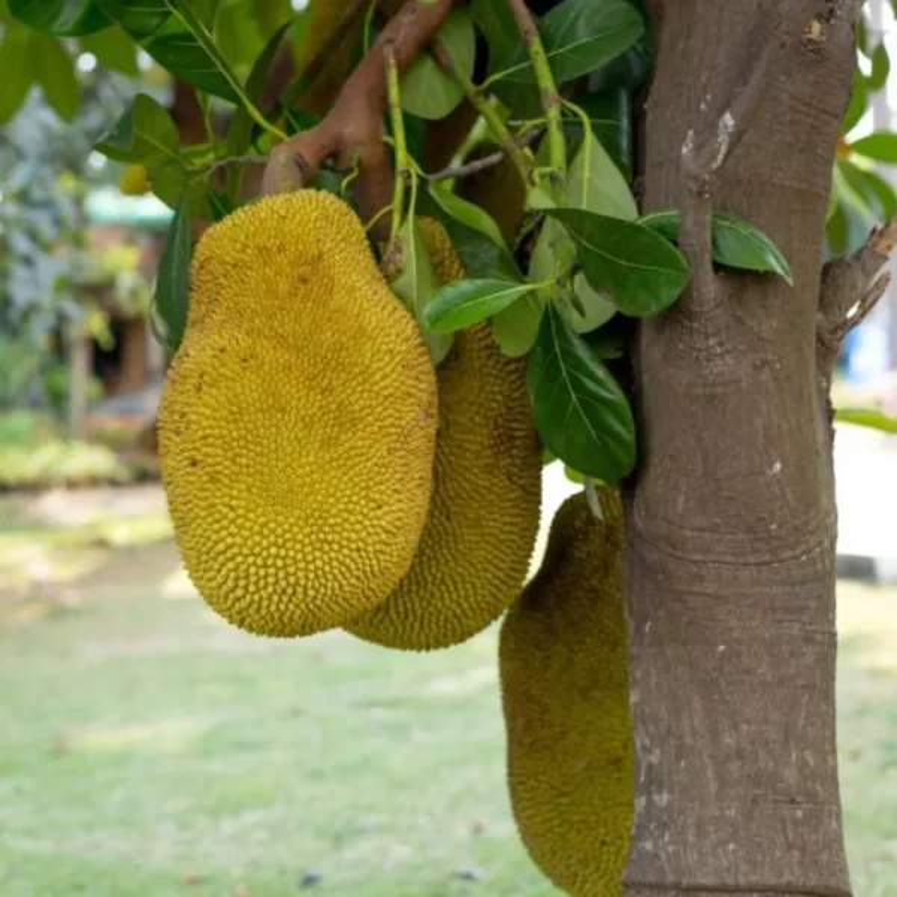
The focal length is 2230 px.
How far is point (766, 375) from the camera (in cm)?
176.4
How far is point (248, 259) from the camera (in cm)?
183.8
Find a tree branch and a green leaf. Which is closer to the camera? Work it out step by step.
Tree branch: pixel (486, 112), depth ≈ 200.7 cm
Green leaf: pixel (579, 404), depth ≈ 182.1 cm
Comparison: 182.1 < 200.7
Answer: green leaf
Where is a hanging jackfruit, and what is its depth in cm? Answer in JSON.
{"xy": [296, 420], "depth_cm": 176.2}
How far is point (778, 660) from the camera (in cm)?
175.0
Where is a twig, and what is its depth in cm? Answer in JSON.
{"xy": [396, 139], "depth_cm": 191.7}
